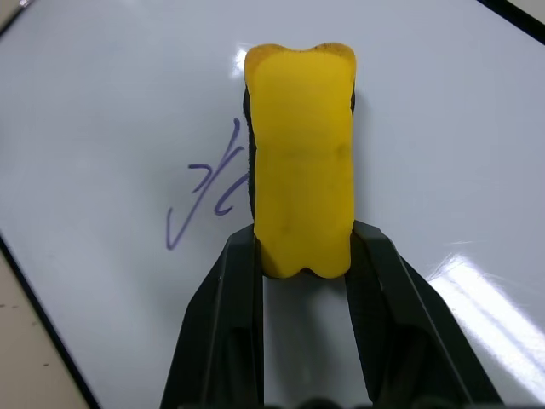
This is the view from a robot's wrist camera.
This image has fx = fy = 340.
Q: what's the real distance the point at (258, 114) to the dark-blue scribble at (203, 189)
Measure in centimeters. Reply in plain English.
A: The distance is about 5 cm.
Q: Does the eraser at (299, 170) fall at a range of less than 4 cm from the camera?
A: no
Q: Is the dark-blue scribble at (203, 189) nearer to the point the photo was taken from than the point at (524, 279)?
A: no
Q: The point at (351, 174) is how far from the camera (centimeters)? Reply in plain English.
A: Around 9 cm.
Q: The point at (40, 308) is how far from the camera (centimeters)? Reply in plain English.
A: The point at (40, 308) sits about 15 cm away.
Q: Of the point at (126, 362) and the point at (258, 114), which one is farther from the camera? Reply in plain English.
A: The point at (126, 362) is further away.
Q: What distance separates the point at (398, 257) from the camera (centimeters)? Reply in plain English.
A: Roughly 8 cm from the viewpoint.
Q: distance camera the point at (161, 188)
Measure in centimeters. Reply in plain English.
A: Close to 14 cm.
